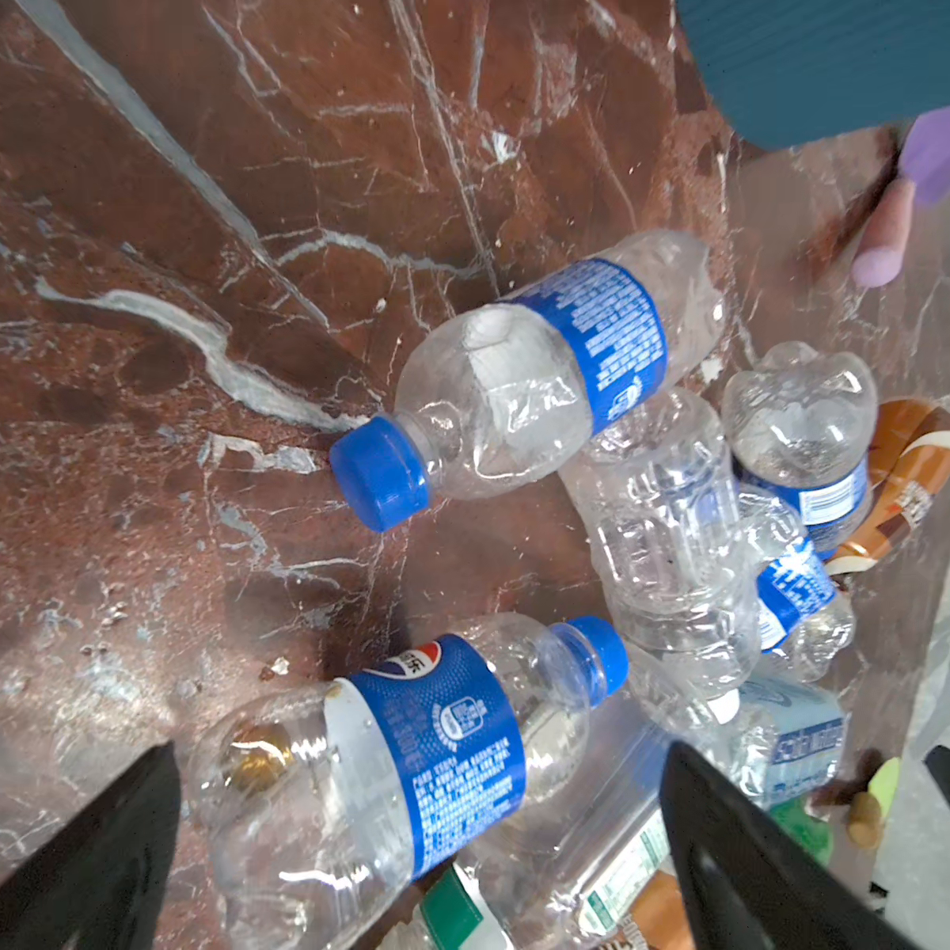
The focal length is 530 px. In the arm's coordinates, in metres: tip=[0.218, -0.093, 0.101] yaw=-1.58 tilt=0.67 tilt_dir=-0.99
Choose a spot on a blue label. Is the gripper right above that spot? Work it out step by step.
Blue label: pixel (593, 302)
Spot straight below the gripper: (252, 613)
Gap right in the picture ≈ 0.097 m
Gap up in the picture ≈ 0.093 m
Picture right, in the arm's axes = (cos(yaw), sin(yaw)) = (cos(-1.58), sin(-1.58)) = (-0.009, -1.000)
Picture up, in the arm's axes = (-sin(yaw), cos(yaw)) = (1.000, -0.009)
Move = gap right × picture right + gap up × picture up = 0.097 × (-0.009, -1.000) + 0.093 × (1.000, -0.009) = (0.092, -0.098) m
Target = tip + move = (0.218, -0.093) + (0.092, -0.098) = (0.310, -0.191) m
Length of the move = √(0.092² + (-0.098)²) = 0.134 m
Lined up (within 0.02 m)? 0.134 ≥ 0.02, so no
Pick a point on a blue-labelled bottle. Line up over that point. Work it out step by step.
Blue-labelled bottle: pixel (535, 367)
Spot straight below the gripper: (252, 613)
Gap right in the picture ≈ 0.070 m
Gap up in the picture ≈ 0.073 m
Picture right, in the arm's axes = (cos(yaw), sin(yaw)) = (cos(-1.58), sin(-1.58)) = (-0.009, -1.000)
Picture up, in the arm's axes = (-sin(yaw), cos(yaw)) = (1.000, -0.009)
Move = gap right × picture right + gap up × picture up = 0.070 × (-0.009, -1.000) + 0.073 × (1.000, -0.009) = (0.072, -0.071) m
Target = tip + move = (0.218, -0.093) + (0.072, -0.071) = (0.290, -0.164) m
Length of the move = √(0.072² + (-0.071)²) = 0.101 m
Already lined up (within 0.02 m)? 0.101 ≥ 0.02, so no
